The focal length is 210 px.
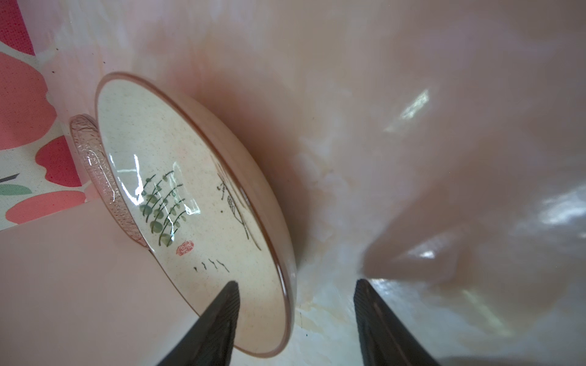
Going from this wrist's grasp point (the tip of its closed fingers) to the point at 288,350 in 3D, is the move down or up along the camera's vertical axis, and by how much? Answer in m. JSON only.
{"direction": "down", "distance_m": 0.096}

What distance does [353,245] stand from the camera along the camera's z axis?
0.322ft

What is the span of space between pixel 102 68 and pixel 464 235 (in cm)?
28.5

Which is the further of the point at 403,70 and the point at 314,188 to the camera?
the point at 314,188

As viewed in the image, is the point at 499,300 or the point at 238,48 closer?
the point at 499,300

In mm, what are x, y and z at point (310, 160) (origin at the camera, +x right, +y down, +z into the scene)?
(7, -6, 94)

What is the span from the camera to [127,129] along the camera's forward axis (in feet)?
0.46

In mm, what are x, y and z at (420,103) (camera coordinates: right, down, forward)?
(38, -21, 64)

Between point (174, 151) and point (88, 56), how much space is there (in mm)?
147

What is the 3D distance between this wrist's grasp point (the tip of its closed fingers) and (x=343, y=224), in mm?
37

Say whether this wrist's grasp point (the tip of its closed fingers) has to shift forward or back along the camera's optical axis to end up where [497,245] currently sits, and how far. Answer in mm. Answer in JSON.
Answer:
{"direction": "back", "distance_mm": 28}

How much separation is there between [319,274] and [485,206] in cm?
8.5

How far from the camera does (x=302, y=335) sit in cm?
15.8

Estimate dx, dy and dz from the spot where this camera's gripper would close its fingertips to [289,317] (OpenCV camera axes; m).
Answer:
(-0.002, 0.009, -0.003)

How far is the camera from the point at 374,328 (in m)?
0.07

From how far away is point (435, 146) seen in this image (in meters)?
0.07

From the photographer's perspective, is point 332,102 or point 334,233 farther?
point 334,233

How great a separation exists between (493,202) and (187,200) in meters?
0.19

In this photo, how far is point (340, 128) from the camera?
80 millimetres

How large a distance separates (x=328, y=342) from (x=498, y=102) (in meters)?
0.16

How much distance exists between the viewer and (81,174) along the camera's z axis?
0.47 m

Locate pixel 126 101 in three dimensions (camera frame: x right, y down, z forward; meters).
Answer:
(-0.097, -0.040, 0.117)

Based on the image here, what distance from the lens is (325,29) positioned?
71mm

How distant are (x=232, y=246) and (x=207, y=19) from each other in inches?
5.33

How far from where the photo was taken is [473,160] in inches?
2.42
